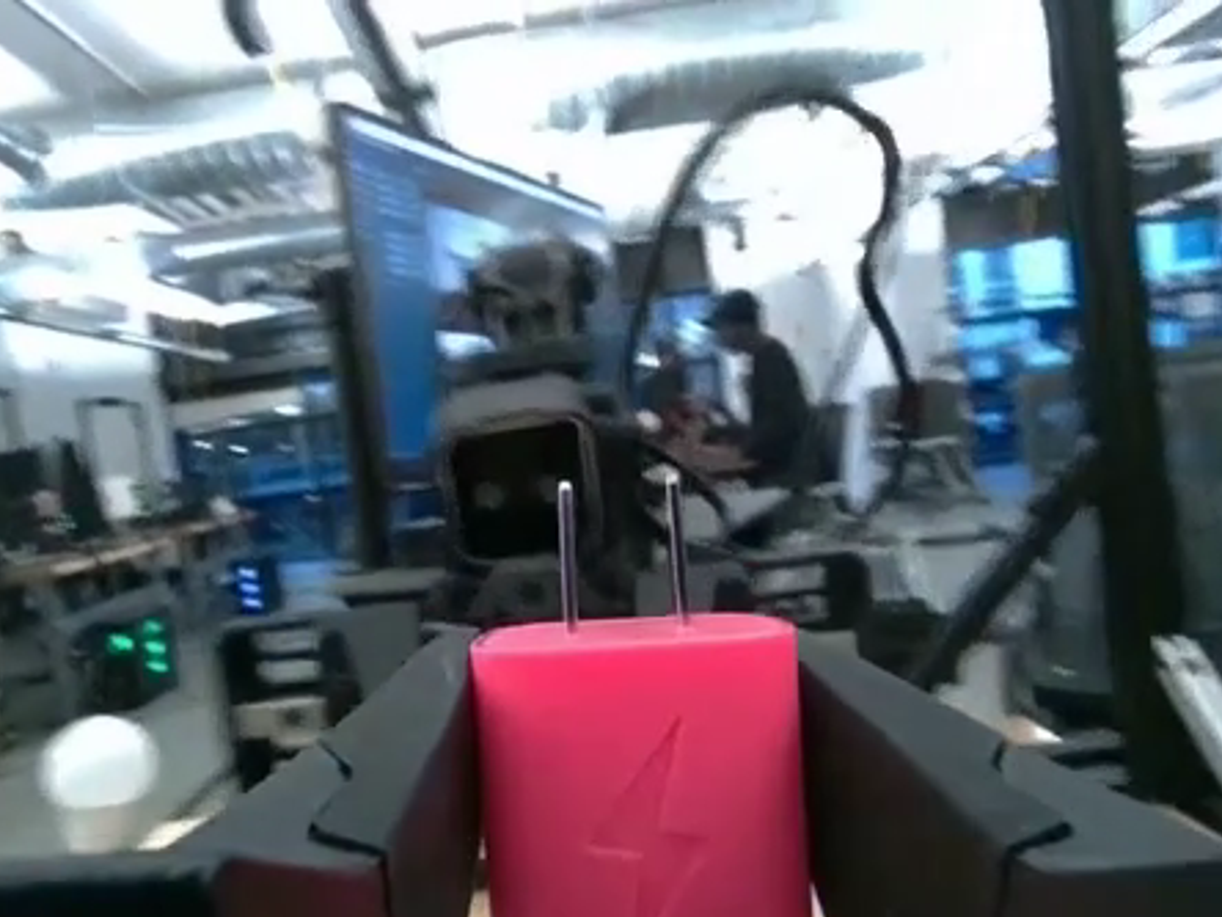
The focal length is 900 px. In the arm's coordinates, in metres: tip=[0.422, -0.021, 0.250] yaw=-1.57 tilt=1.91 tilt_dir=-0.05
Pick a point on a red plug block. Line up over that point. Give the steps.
Red plug block: pixel (637, 802)
Spot straight below the gripper: (623, 661)
Offset right in the picture ≈ -0.002 m
Offset up in the picture ≈ -0.024 m
Picture right, in the arm's axes = (cos(yaw), sin(yaw)) = (cos(-1.57), sin(-1.57)) = (0.001, -1.000)
Picture up, in the arm's axes = (-sin(yaw), cos(yaw)) = (1.000, 0.001)
Move = offset right * picture right + offset up * picture up = -0.002 * (0.001, -1.000) + (-0.024) * (1.000, 0.001) = (-0.024, 0.002) m
Target = tip + move = (0.422, -0.021) + (-0.024, 0.002) = (0.398, -0.019) m
Length of the move = sqrt((-0.024)^2 + 0.002^2) = 0.024 m
Lined up before the move (within 0.02 m)? 0.024 >= 0.02, so no
